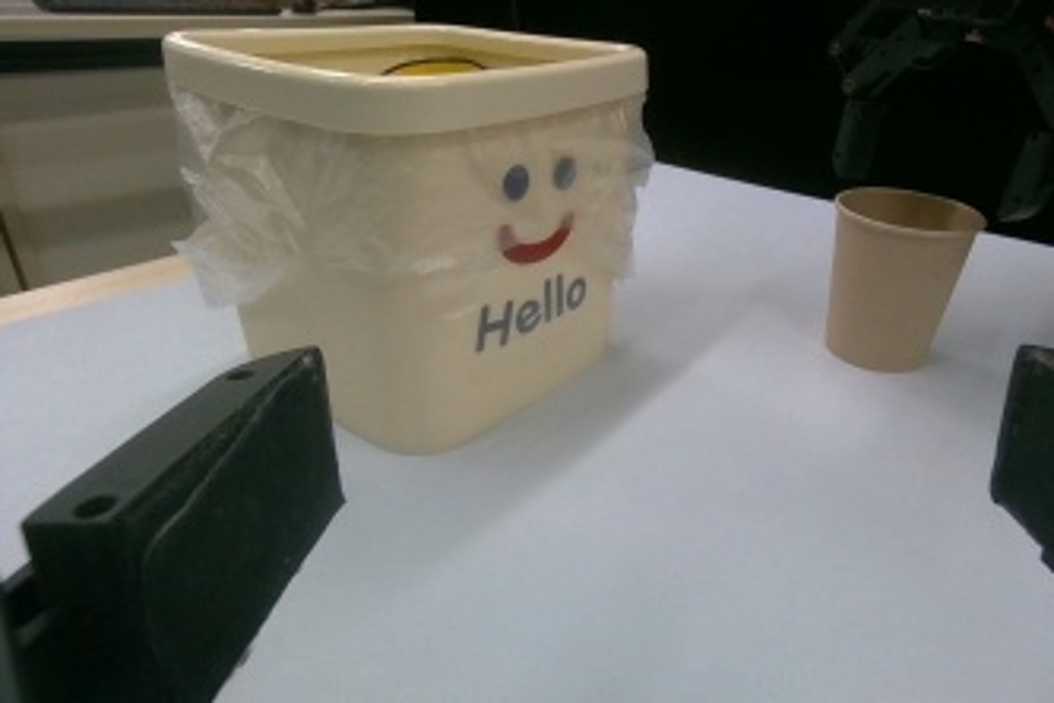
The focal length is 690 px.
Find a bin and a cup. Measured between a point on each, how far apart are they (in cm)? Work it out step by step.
Bin: pixel (416, 159), depth ~ 22.7 cm
Cup: pixel (872, 299), depth ~ 34.1 cm
Difference across the image ~ 20.1 cm
Depth difference = 34.1 - 22.7 = 11.4 cm
Distance = sqrt(difference across the image**2 + depth difference**2) = sqrt(20.1**2 + 11.4**2) = 23.1 cm
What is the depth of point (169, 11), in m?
1.384
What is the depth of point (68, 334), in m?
0.365
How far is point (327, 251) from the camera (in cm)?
25.5
